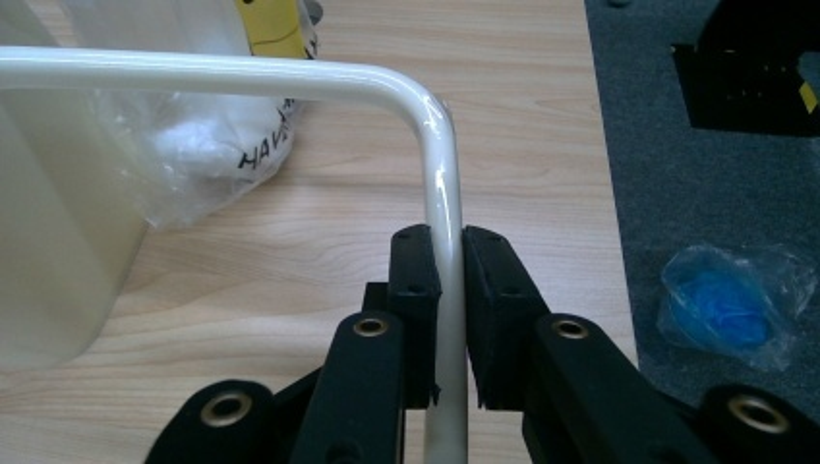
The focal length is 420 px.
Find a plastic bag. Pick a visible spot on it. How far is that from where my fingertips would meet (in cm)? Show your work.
Where the fingertips would meet: pixel (442, 256), depth ~ 11.2 cm
Plastic bag: pixel (735, 300), depth ~ 71.8 cm
Ahead = object depth - fingertip depth = 71.8 - 11.2 = 60.6 cm
Right of the fingertips ~ 55.4 cm
Down from the fingertips ~ 11.2 cm
Distance = sqrt(ahead**2 + right**2 + down**2) = sqrt(60.6**2 + 55.4**2 + 11.2**2) = 82.9 cm
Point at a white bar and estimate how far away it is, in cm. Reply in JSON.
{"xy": [35, 68], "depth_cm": 11.6}
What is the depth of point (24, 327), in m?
0.198
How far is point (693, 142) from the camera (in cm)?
110.4
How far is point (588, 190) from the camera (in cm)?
27.3
